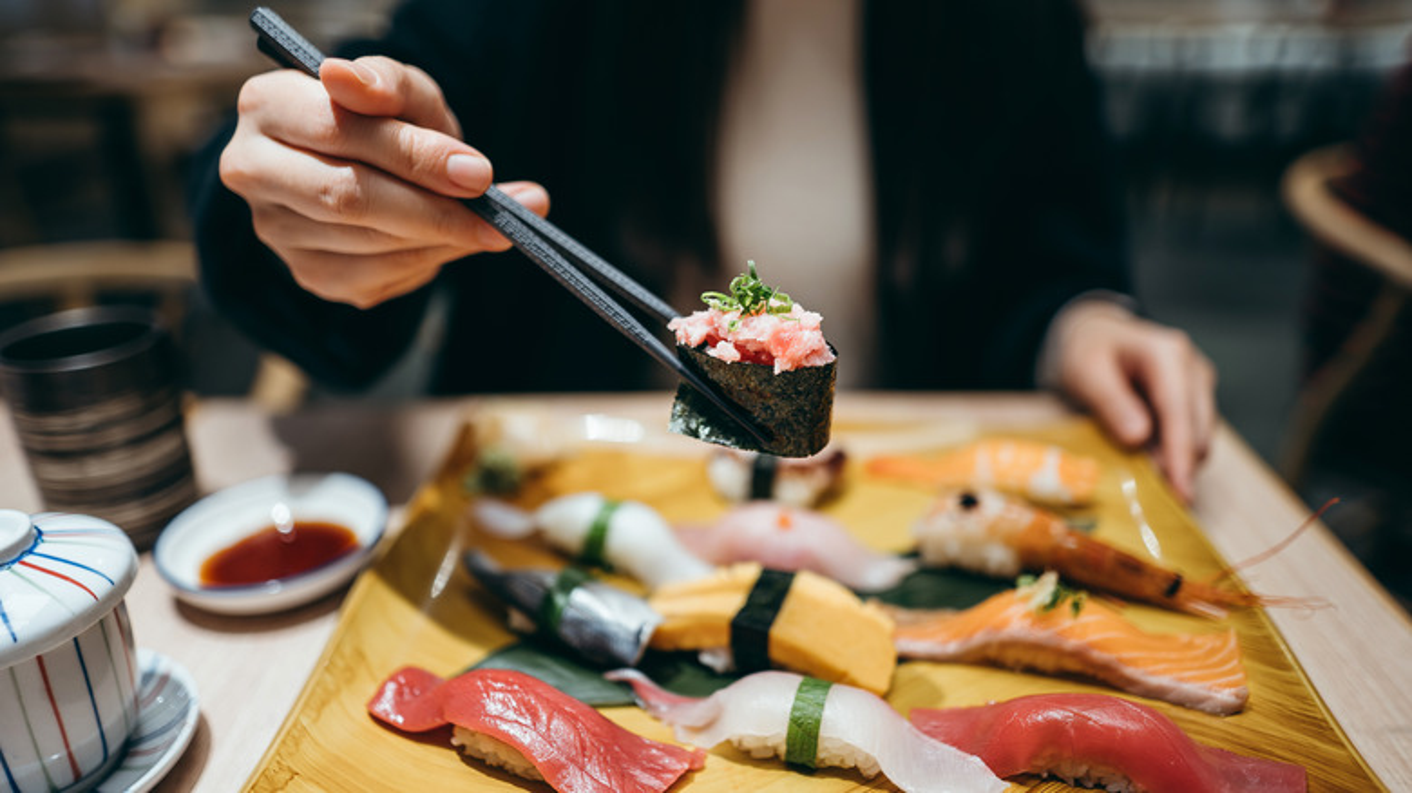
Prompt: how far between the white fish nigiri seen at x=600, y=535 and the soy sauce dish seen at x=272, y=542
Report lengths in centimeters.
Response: 11.0 centimetres

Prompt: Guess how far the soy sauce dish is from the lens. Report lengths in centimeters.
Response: 32.6 centimetres

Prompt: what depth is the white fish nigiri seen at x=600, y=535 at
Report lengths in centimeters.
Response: 34.4 centimetres

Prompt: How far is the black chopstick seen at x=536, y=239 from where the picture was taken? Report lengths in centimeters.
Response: 26.0 centimetres

